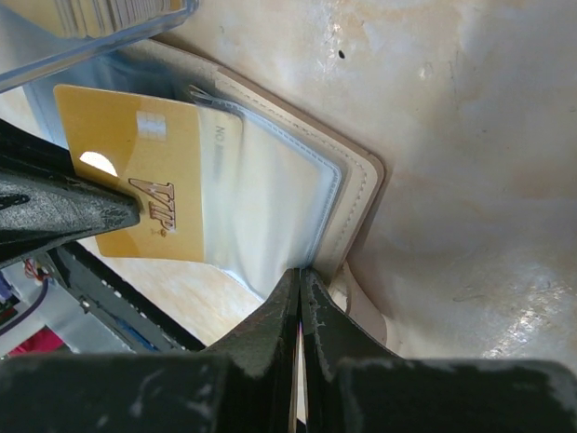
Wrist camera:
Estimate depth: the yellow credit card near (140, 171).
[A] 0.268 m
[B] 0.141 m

[B] 0.141 m

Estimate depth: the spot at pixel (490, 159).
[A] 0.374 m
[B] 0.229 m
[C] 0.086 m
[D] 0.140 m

[C] 0.086 m

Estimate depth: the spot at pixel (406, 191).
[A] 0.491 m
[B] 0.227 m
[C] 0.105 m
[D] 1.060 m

[C] 0.105 m

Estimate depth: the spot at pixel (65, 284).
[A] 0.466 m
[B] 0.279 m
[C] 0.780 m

[A] 0.466 m

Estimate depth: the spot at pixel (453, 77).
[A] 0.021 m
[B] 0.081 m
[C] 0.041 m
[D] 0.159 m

[B] 0.081 m

